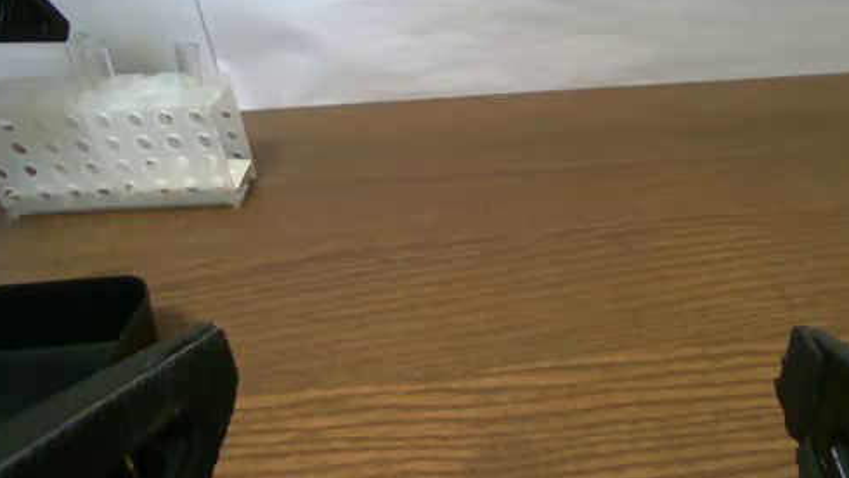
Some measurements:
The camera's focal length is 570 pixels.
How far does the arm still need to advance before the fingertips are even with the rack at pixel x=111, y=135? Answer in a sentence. The gripper's remaining advance to be level with the rack at pixel x=111, y=135 is 30.5 cm.
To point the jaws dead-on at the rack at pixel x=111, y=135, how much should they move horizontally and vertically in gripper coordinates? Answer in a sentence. It's 29.7 cm to the left and 9.1 cm down in the gripper's frame.
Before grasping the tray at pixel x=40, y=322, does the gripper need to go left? yes
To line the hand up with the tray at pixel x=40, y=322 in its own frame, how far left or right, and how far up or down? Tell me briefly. Move 26.6 cm to the left and 14.6 cm down.
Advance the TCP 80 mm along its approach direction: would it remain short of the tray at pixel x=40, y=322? yes
